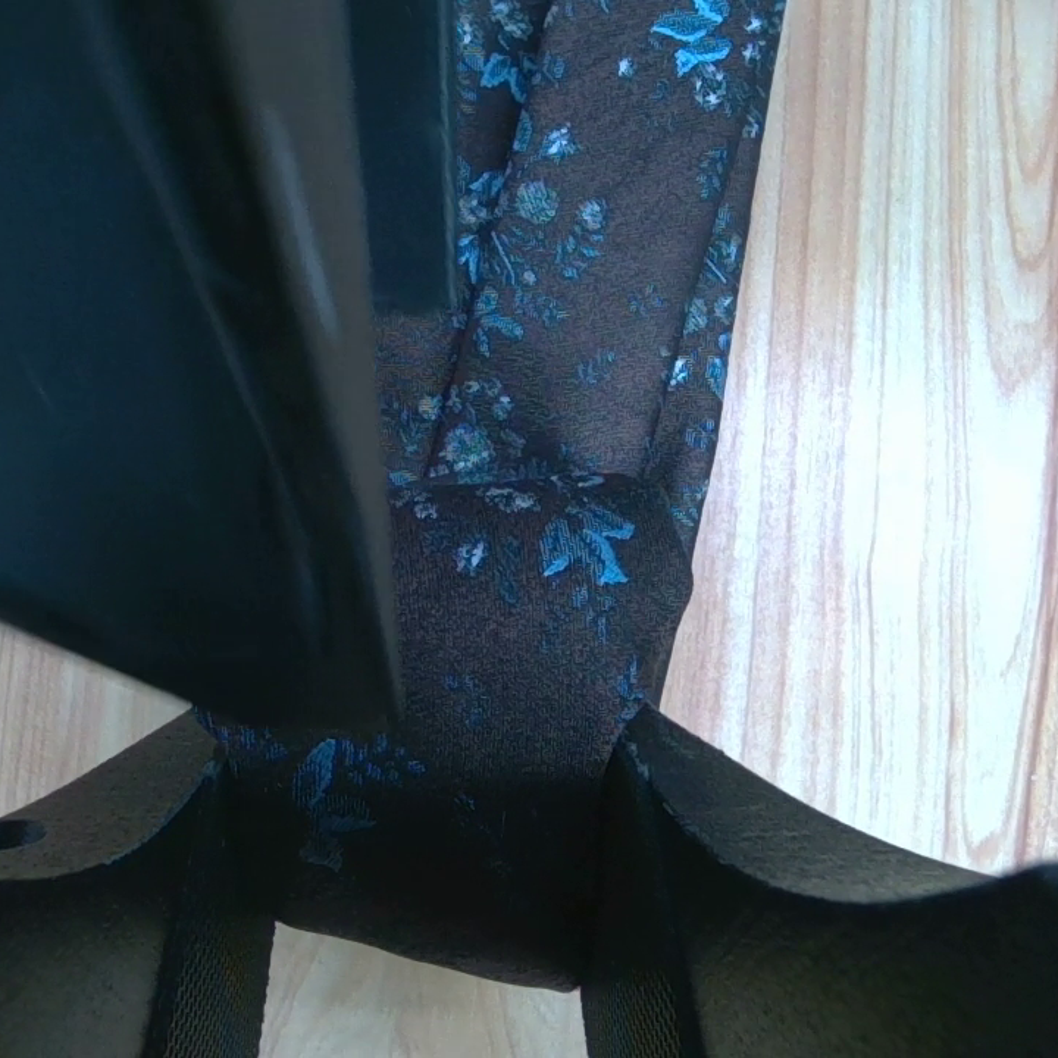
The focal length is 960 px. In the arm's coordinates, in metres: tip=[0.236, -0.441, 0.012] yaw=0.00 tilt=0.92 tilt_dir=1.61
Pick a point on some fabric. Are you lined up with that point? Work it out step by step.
Fabric: pixel (418, 828)
Spot straight below the gripper: (430, 659)
Gap right in the picture ≈ 0.001 m
Gap up in the picture ≈ -0.015 m
Picture right, in the arm's axes = (cos(yaw), sin(yaw)) = (cos(0.00), sin(0.00)) = (1.000, 0.000)
Picture up, in the arm's axes = (-sin(yaw), cos(yaw)) = (0.000, 1.000)
Move = gap right × picture right + gap up × picture up = 0.001 × (1.000, 0.000) + (-0.015) × (0.000, 1.000) = (0.001, -0.015) m
New position = tip + move = (0.236, -0.441) + (0.001, -0.015) = (0.237, -0.456) m
Length of the move = √(0.001² + (-0.015)²) = 0.015 m
Lined up (within 0.02 m)? 0.015 < 0.02, so yes
